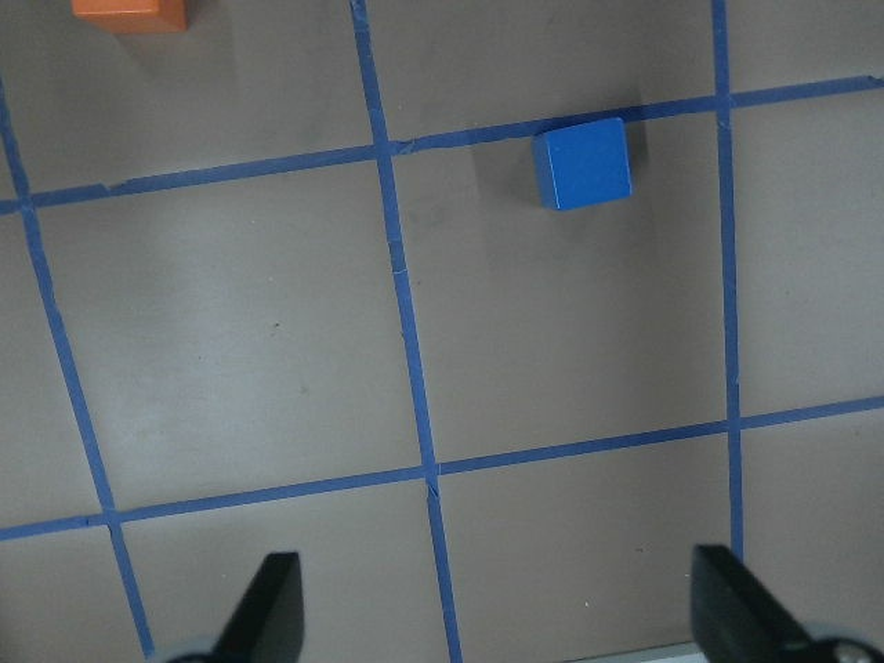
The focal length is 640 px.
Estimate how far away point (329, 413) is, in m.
0.481
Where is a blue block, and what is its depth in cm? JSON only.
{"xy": [582, 162], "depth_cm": 40.4}
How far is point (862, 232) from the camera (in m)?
0.471
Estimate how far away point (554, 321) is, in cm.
47.4
